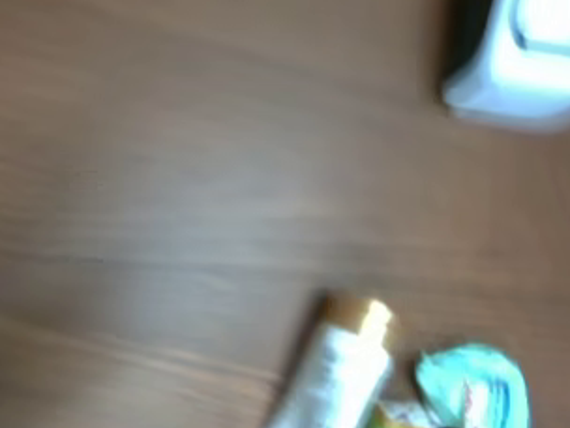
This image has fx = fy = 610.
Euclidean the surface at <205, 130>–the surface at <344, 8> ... 13 centimeters
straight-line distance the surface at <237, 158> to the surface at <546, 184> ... 23 centimeters
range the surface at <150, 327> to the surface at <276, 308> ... 9 centimeters
